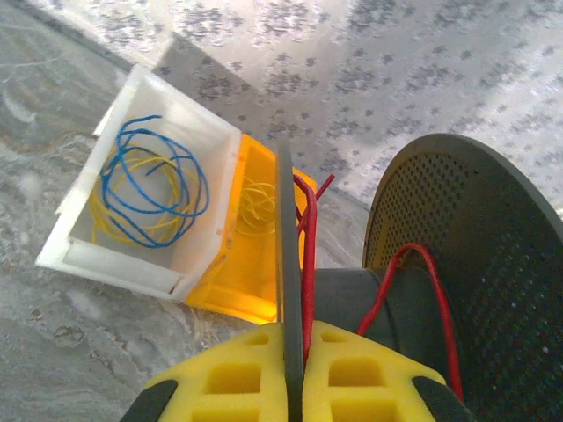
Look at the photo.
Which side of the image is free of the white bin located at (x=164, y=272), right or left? Right
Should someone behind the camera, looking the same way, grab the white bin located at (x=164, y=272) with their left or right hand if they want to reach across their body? Right
